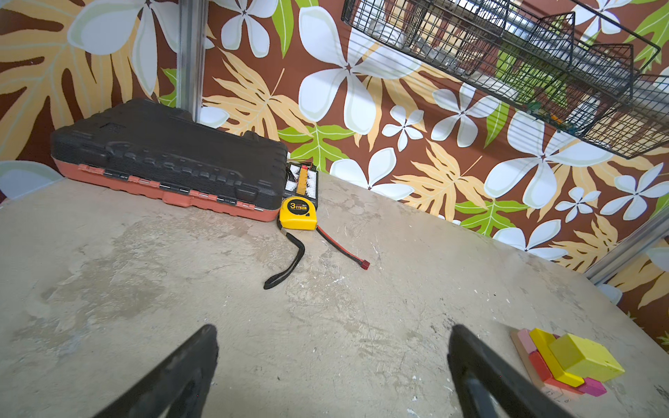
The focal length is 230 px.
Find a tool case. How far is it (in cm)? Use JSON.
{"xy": [138, 148], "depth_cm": 29.0}
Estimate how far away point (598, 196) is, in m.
0.600
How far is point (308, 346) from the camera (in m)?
0.239
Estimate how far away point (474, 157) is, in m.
0.579
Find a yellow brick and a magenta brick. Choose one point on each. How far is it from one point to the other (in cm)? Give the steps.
Yellow brick: pixel (584, 357), depth ≈ 26.5 cm
Magenta brick: pixel (593, 388), depth ≈ 28.1 cm
Difference in the image plane ≈ 5.2 cm
Depth difference = 28.1 − 26.5 = 1.6 cm
Straight-line distance = √(difference in the image plane² + depth difference²) = √(5.2² + 1.6²) = 5.4 cm
